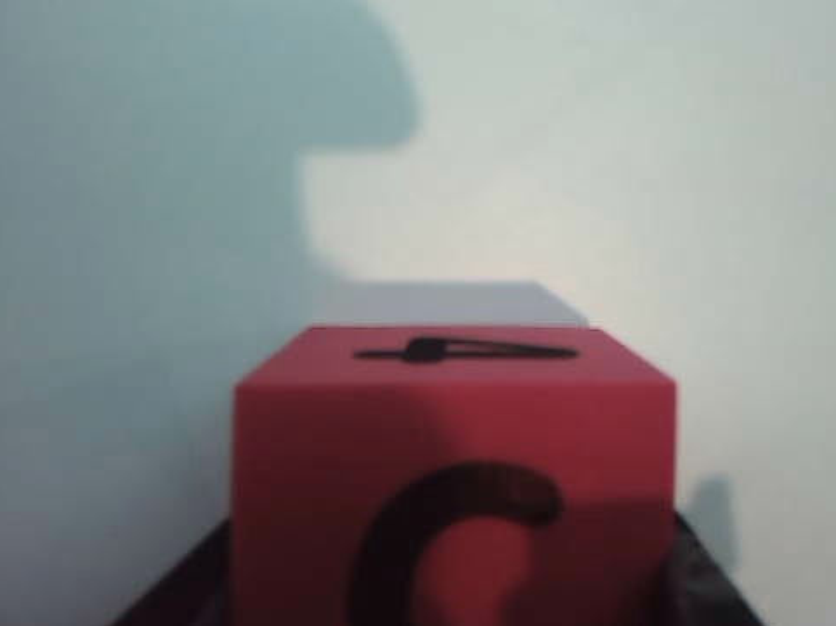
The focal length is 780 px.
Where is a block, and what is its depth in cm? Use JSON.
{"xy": [457, 481], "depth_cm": 8.9}
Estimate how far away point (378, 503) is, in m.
0.088
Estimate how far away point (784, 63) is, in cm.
15.2
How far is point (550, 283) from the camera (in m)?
0.144
